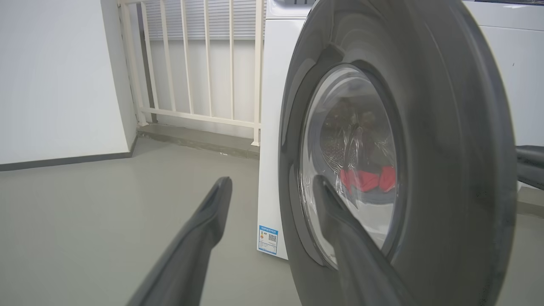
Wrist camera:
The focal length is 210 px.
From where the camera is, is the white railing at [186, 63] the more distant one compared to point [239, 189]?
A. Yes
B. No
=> A. Yes
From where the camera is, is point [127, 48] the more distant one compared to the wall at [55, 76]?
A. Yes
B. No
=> A. Yes
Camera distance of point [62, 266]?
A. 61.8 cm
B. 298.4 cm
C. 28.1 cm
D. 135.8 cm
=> A. 61.8 cm
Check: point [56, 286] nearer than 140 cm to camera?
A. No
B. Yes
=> B. Yes
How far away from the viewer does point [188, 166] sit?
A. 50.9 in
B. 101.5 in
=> A. 50.9 in
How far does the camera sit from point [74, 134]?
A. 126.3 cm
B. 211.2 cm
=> A. 126.3 cm
